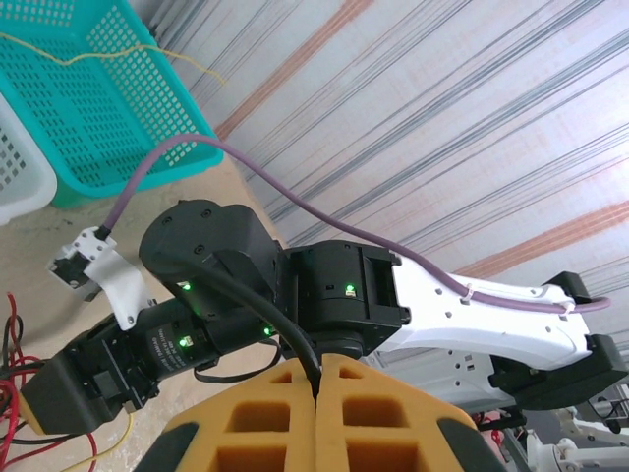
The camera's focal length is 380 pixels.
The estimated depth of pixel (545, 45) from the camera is 57.0 cm.
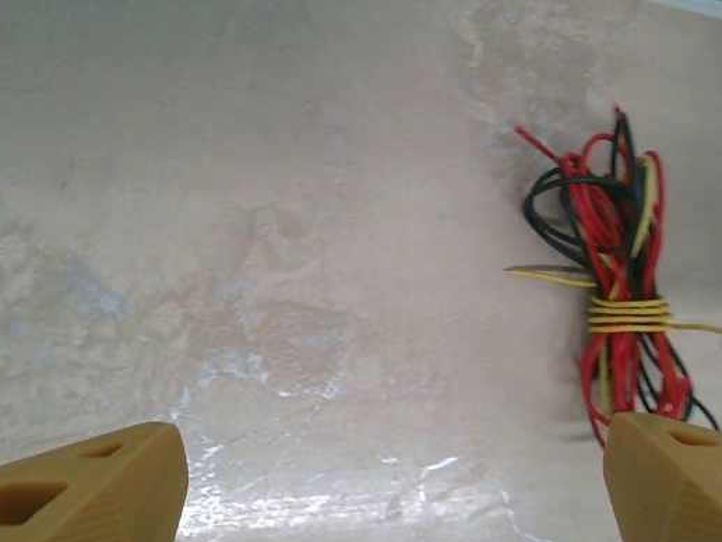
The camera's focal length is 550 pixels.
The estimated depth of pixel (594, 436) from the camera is 29.2 cm.
